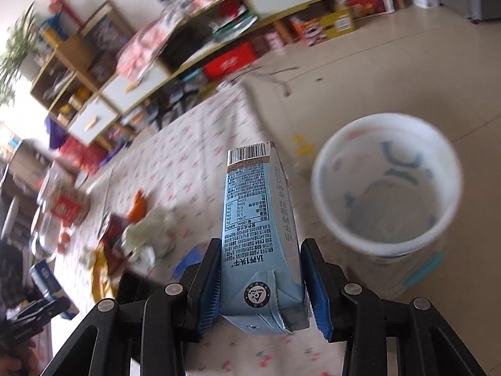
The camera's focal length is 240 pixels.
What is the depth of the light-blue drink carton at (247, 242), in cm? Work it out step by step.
True span: about 3.7 cm
Opposite edges: (221, 247), (297, 234)
Span in the image = sqrt((297 - 221)^2 + (247 - 234)^2) = 77 px
Depth = focal length * true span / span in the image = 240 * 3.7 / 77 = 11.5 cm
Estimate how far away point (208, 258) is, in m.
0.097
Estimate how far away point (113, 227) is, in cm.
28.1
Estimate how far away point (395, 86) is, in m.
0.677
